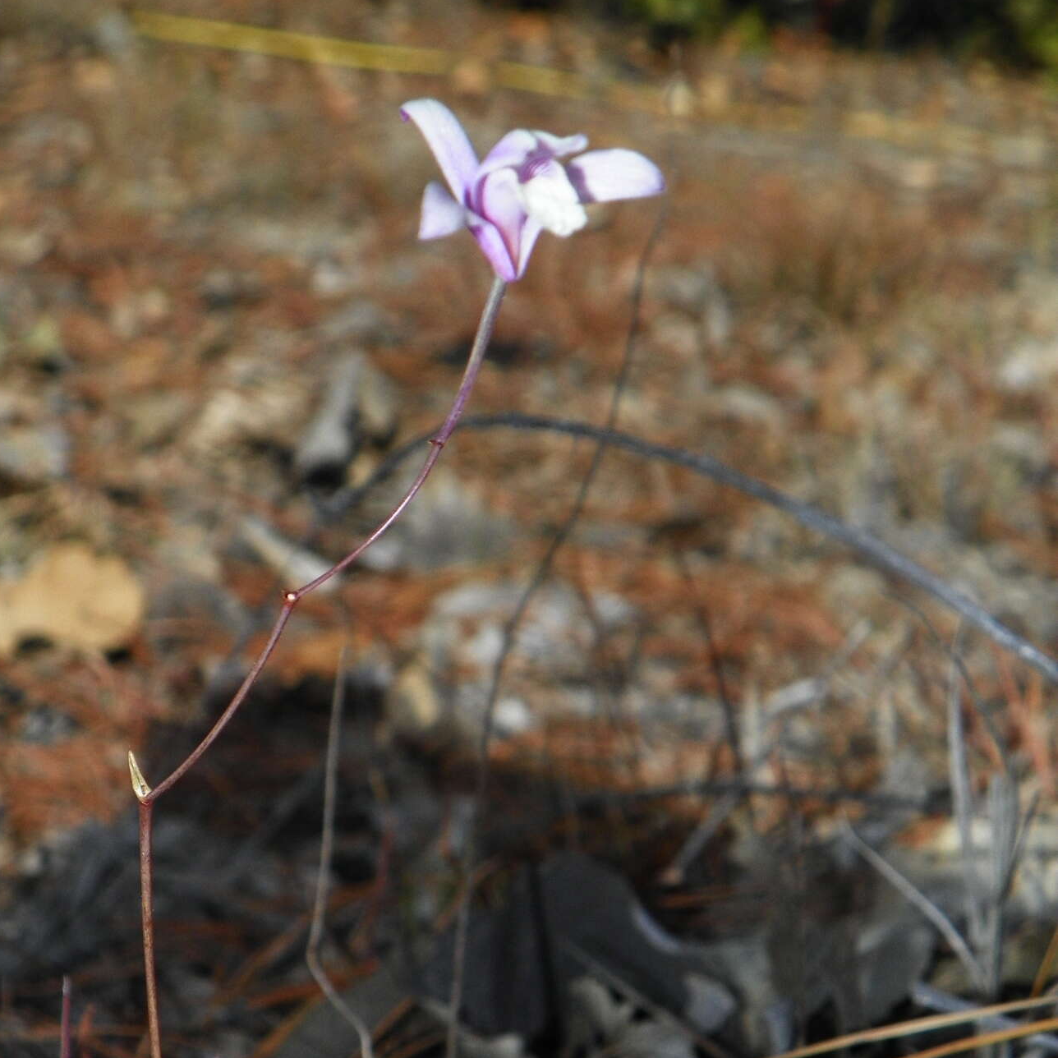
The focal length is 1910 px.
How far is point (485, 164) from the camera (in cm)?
21.2
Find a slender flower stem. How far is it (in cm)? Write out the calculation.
Location: (355, 553)
Opposite edges: (158, 800), (501, 280)
Apparent span = √((501 − 158)² + (800 − 280)²) = 623 px
Physical span ≈ 6.5 cm
Distance from the camera = focal length × physical span ÷ apparent span = 1910 × 6.5 ÷ 623 = 19.9 cm
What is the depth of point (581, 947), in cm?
30.4
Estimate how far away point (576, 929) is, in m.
0.31
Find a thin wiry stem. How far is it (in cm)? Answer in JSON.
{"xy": [486, 733], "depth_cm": 27.3}
